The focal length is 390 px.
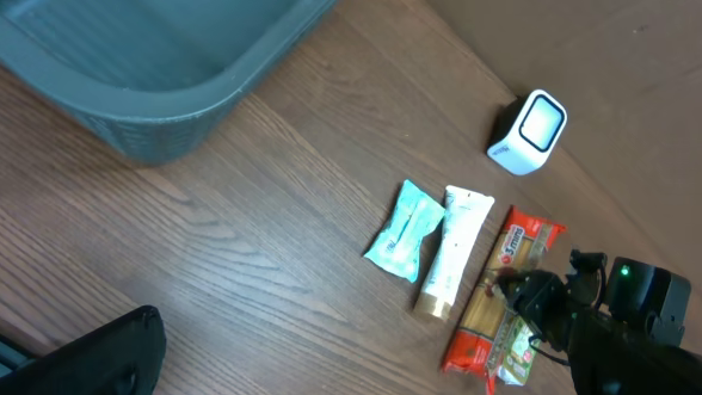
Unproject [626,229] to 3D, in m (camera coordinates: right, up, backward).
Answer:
(0.586, -0.069, -0.802)

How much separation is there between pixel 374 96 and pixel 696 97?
0.492 metres

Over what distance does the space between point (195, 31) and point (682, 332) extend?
2.167 feet

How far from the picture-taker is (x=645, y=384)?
0.059 m

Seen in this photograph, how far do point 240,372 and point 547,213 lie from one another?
1.912 ft

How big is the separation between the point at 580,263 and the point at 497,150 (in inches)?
8.85

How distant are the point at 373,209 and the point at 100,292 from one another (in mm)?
337

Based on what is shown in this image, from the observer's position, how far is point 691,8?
492 millimetres

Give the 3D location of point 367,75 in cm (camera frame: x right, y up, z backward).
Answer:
(2.5, 18.8, -59.6)

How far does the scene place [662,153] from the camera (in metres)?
0.663

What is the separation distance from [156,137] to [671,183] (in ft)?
2.775

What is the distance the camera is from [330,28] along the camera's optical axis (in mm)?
583

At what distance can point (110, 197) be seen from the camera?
42.7cm

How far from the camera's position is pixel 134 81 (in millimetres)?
458

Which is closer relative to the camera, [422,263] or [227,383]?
[227,383]

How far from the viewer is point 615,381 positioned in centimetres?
6.7

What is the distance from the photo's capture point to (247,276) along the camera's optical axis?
470 mm

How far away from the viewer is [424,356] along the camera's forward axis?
1.791 feet

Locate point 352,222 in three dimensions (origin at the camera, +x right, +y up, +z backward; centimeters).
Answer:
(0.3, -3.5, -53.9)

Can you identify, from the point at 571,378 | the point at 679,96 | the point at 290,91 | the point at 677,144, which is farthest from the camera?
the point at 677,144

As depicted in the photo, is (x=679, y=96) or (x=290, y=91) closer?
(x=290, y=91)

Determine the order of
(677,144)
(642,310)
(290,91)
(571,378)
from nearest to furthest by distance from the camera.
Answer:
(571,378)
(642,310)
(290,91)
(677,144)
